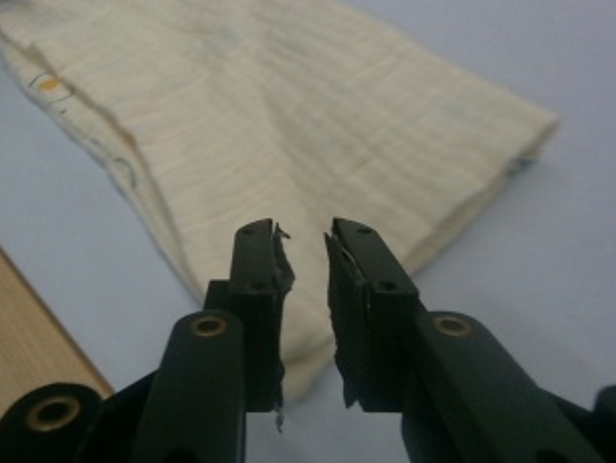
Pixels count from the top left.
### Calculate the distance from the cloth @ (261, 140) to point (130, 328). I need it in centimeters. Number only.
9.9

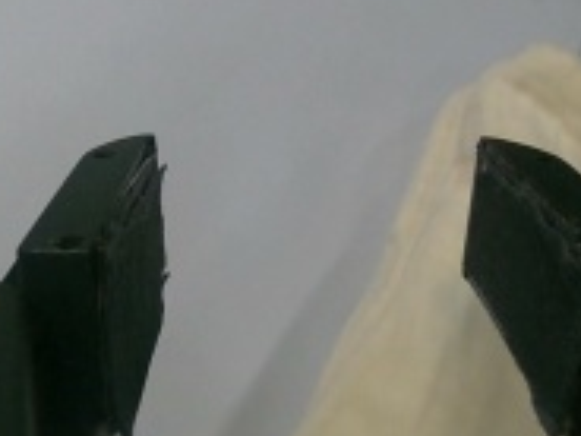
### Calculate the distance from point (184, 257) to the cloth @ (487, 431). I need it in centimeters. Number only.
8.5

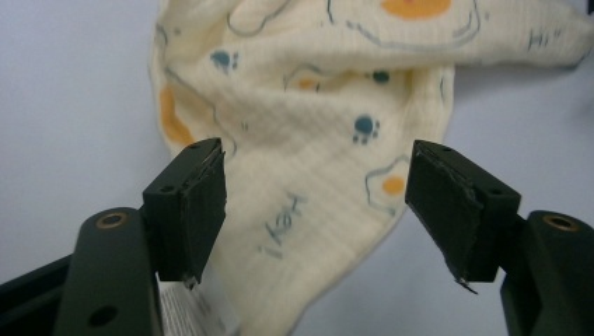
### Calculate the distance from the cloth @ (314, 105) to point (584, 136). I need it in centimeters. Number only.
15.2

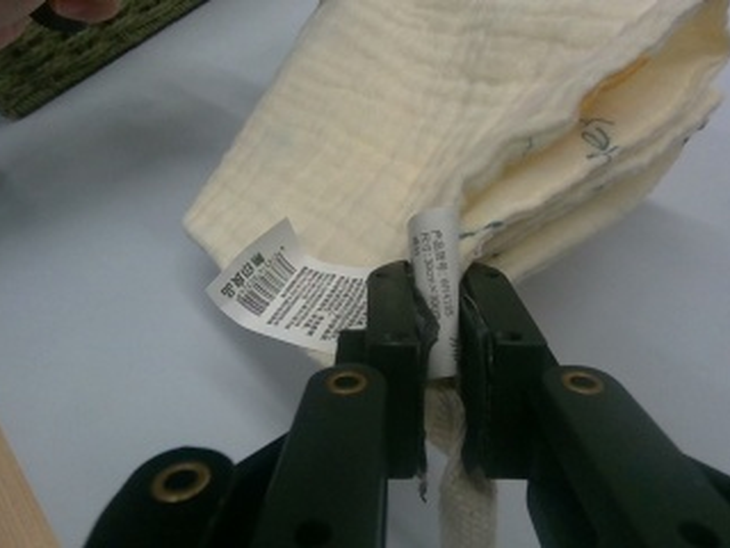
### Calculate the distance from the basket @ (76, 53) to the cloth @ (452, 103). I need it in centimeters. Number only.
28.1

